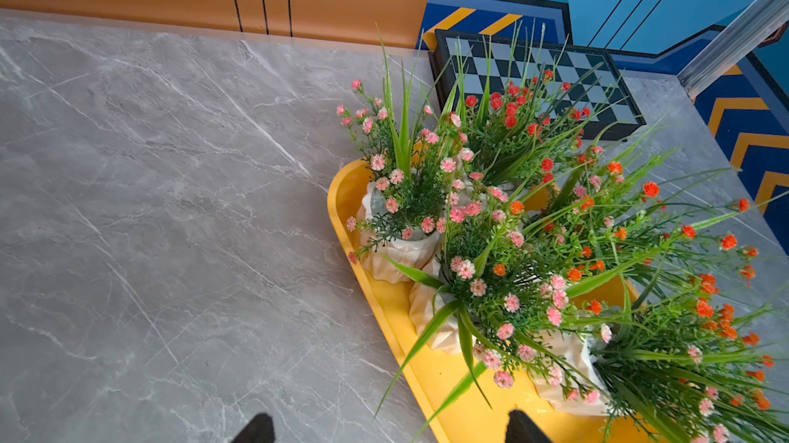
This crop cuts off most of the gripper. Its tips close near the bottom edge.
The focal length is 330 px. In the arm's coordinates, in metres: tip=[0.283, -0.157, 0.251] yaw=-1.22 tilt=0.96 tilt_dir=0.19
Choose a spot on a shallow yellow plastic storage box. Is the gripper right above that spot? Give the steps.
Shallow yellow plastic storage box: at (469, 426)
Where the gripper would land: (335, 426)
Error right in the image ≈ 0.128 m
Error up in the image ≈ -0.001 m
Image right, in the arm's axes = (cos(yaw), sin(yaw)) = (cos(-1.22), sin(-1.22)) = (0.344, -0.939)
Image up, in the arm's axes = (-sin(yaw), cos(yaw)) = (0.939, 0.344)
Move = error right × image right + error up × image up = 0.128 × (0.344, -0.939) + (-0.001) × (0.939, 0.344) = (0.043, -0.121) m
Target = tip + move = (0.283, -0.157) + (0.043, -0.121) = (0.326, -0.278) m
Distance to move = √(0.043² + (-0.121)²) = 0.128 m
Lined up (within 0.02 m)? 0.128 ≥ 0.02, so no
